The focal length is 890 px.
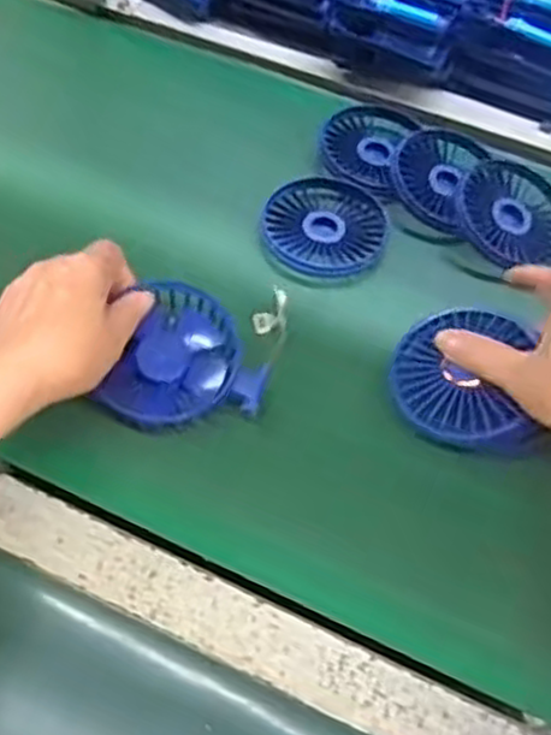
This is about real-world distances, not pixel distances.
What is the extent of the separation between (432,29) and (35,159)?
0.50 metres

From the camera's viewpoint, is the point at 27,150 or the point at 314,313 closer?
the point at 314,313

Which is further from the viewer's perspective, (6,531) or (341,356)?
(341,356)

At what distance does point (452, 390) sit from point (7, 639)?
10.63 inches

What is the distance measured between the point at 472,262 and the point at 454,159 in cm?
7.4

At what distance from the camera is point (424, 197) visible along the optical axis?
61.1 cm

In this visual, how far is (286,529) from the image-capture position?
55.6 cm

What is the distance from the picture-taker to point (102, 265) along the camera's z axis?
0.47 m

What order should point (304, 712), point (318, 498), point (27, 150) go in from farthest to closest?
point (27, 150), point (318, 498), point (304, 712)

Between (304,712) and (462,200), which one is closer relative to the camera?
(304,712)

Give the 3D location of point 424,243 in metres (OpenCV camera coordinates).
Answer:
(0.103, -0.087, 0.620)

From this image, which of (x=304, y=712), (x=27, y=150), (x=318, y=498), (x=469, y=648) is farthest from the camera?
(x=27, y=150)

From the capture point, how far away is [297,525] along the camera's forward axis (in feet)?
1.82

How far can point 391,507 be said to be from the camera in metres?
0.54

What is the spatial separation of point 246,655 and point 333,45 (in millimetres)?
476

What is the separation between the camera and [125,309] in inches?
19.71

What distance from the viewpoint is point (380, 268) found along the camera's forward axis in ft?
1.99

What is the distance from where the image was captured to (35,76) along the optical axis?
94.7 centimetres

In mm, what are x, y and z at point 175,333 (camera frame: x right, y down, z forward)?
(-59, -20, 520)

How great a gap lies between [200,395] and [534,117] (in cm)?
35.2

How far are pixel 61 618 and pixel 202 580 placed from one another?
0.236ft

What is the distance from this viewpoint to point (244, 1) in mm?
740

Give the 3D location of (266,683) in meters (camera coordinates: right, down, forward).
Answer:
(-0.005, 0.150, 0.431)
